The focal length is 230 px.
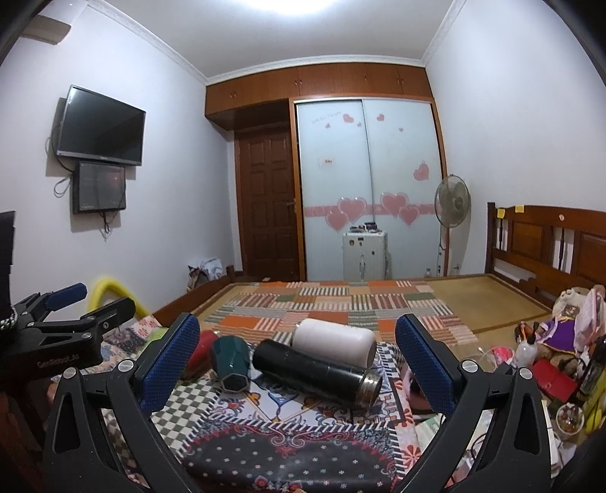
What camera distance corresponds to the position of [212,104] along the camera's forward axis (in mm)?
2206

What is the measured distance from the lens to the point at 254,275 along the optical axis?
3106mm

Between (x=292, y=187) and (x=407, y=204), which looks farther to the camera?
(x=292, y=187)

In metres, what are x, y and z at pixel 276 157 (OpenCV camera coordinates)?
(-0.252, -1.197, 2.808)

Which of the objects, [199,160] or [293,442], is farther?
[199,160]

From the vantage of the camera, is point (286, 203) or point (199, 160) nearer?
point (199, 160)

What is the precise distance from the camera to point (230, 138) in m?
2.861

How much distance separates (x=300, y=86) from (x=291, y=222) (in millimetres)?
1624

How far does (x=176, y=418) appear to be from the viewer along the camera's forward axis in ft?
0.801

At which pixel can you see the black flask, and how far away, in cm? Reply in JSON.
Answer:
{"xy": [316, 371], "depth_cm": 29.7}

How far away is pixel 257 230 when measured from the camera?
300.5 centimetres

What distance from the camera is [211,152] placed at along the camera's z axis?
8.102ft

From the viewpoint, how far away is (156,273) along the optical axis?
5.244 ft

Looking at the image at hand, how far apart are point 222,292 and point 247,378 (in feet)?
3.813

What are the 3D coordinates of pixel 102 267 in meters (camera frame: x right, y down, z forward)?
(-1.184, 0.100, 1.068)

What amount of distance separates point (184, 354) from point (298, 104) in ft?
8.427

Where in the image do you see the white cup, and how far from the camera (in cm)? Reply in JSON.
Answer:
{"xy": [333, 341], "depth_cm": 35.0}

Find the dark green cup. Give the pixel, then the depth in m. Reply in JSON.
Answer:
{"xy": [229, 364], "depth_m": 0.322}

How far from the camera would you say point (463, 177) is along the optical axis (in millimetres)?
1620

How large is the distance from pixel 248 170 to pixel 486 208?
2707 mm

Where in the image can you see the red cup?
[200, 350]
